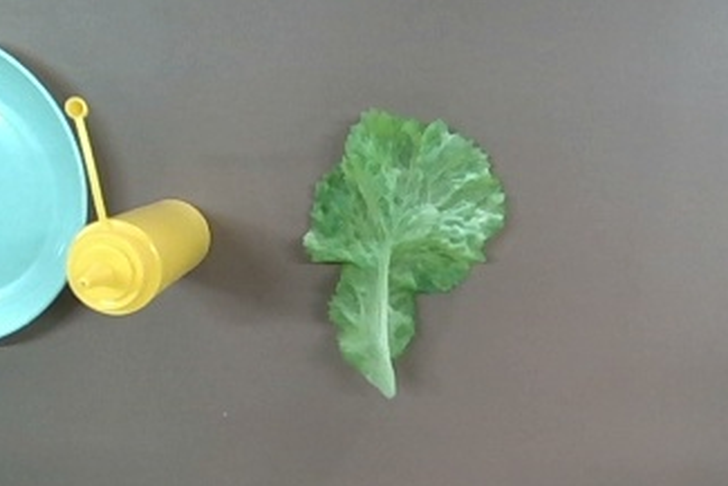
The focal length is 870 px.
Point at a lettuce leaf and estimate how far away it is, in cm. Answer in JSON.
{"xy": [402, 238], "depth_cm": 53.9}
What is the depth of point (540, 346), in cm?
57.4
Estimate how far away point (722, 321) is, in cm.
56.5
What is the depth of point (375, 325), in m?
0.54
